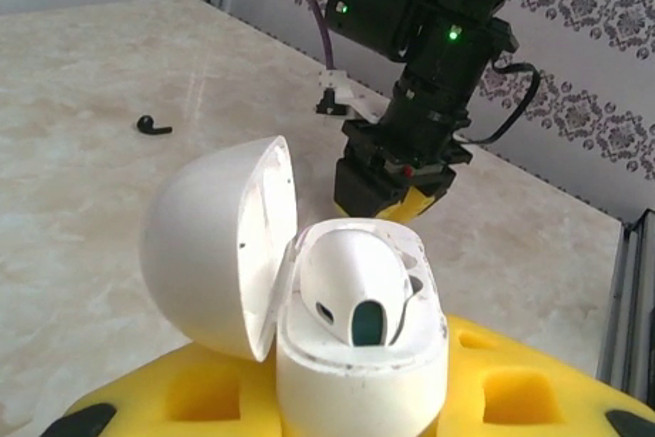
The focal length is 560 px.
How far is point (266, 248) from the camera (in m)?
0.07
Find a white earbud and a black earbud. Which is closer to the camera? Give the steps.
White earbud: pixel (356, 286), depth ~ 6.3 cm
Black earbud: pixel (147, 127), depth ~ 52.0 cm
Comparison: 6.3 < 52.0
Closer to the camera: white earbud
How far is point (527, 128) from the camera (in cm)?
76.6
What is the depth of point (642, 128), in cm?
69.6
